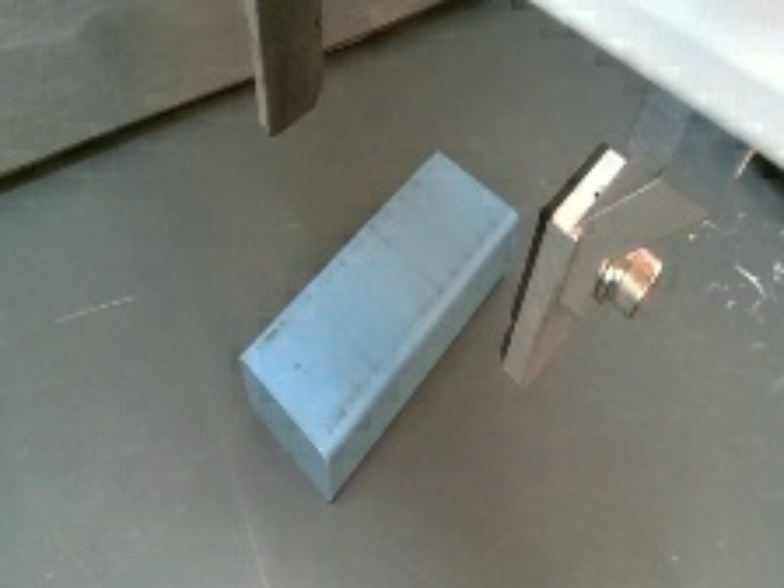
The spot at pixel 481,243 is 2.6 centimetres above the table.
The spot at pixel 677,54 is 13.4 centimetres above the table.
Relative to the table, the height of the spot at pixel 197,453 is 0.0 centimetres.
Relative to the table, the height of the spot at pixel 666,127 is 11.0 centimetres.
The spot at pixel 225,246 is 0.0 centimetres above the table.
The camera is 17.1 centimetres above the table.
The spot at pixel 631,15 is 13.5 centimetres above the table.
